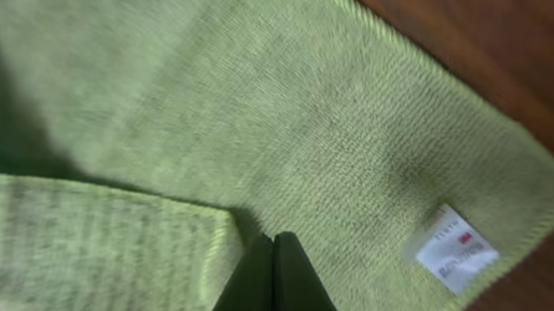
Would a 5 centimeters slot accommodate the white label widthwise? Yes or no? Yes
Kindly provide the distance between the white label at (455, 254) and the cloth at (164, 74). ~13 centimeters
